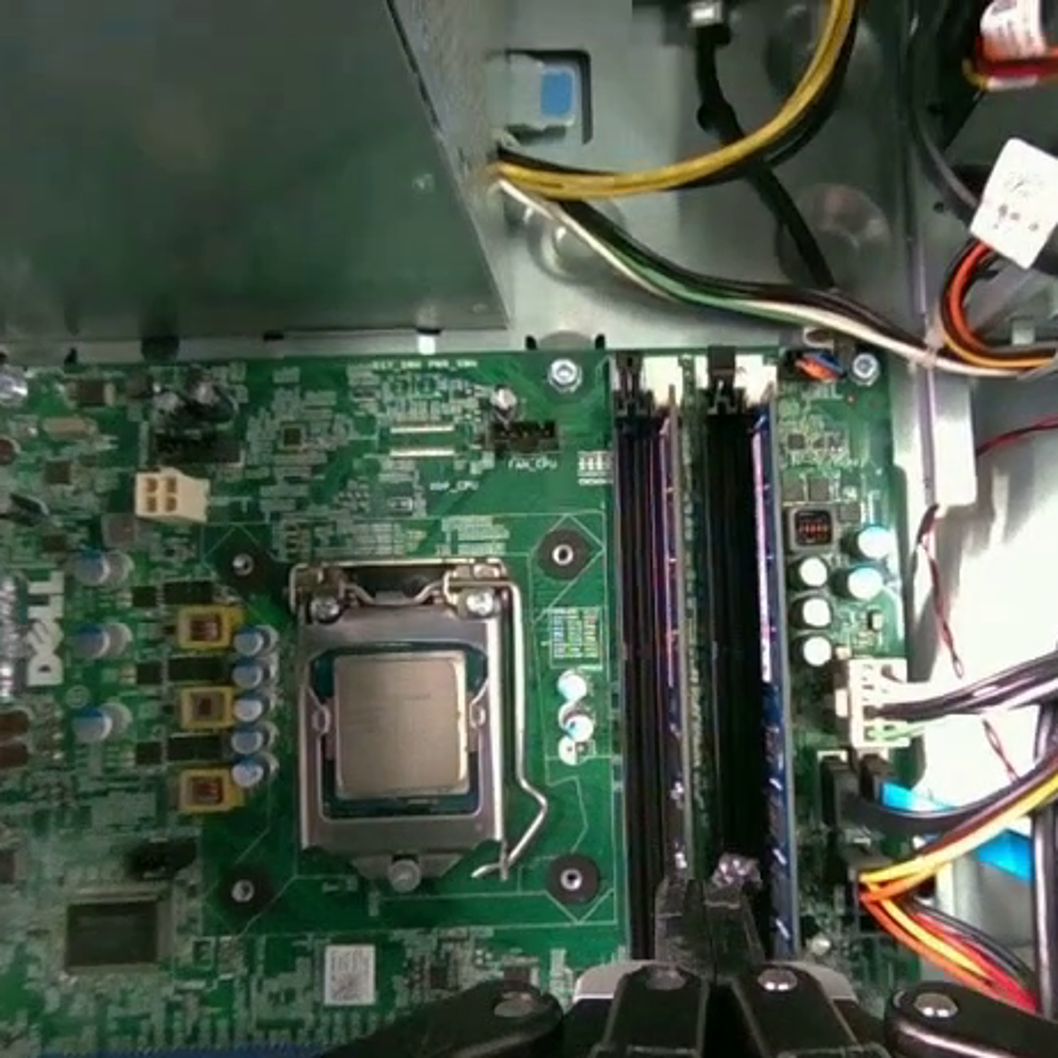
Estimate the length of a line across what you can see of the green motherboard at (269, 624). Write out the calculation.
True span ≈ 16.0 cm
Edge pixels: (264, 361), (279, 1047)
Apparent span = sqrt((279 - 264)^2 + (1047 - 361)^2) = 686 px
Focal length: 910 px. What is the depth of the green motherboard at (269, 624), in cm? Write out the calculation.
Distance = focal length * true span / apparent span = 910 * 16.0 / 686 = 21.2 cm
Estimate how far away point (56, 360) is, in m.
0.223
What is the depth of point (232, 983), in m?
0.205
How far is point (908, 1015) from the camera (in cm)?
9.7
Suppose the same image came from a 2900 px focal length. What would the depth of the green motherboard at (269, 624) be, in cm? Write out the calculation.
Distance = focal length * true span / apparent span = 2900 * 16.0 / 686 = 67.6 cm
